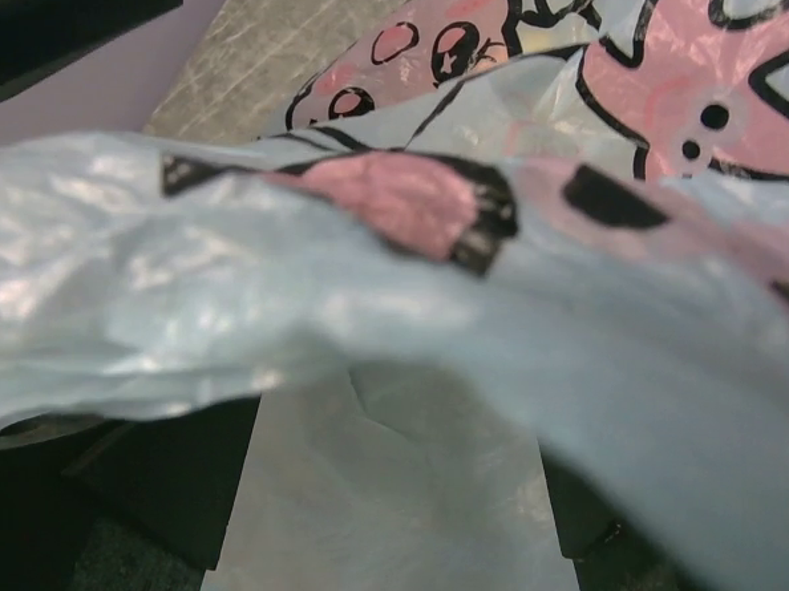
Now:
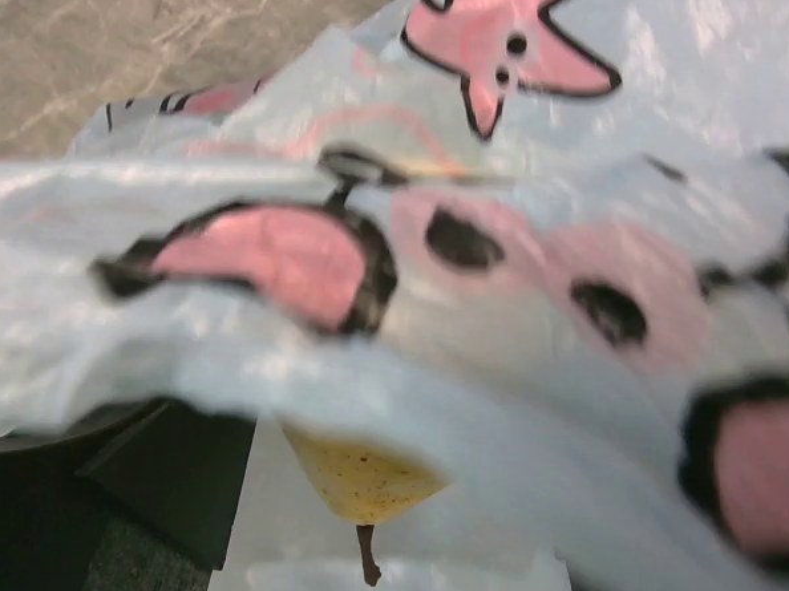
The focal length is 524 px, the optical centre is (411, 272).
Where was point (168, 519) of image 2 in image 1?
on the gripper
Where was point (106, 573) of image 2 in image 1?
on the gripper
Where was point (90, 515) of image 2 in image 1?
on the gripper
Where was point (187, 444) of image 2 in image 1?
on the gripper
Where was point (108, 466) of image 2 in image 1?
on the gripper
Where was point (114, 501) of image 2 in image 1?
on the gripper
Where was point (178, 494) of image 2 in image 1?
on the gripper
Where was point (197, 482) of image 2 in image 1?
on the gripper
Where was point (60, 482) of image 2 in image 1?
on the gripper
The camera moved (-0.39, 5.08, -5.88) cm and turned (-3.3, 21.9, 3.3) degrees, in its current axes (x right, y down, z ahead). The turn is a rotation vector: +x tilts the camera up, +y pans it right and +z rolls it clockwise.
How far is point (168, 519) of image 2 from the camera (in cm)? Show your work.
Match in image 1: it moves with the camera, so can't triangulate
Depth ≈ 8.8 cm
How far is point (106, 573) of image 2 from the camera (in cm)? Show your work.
Match in image 1: it moves with the camera, so can't triangulate
Depth ≈ 7.5 cm
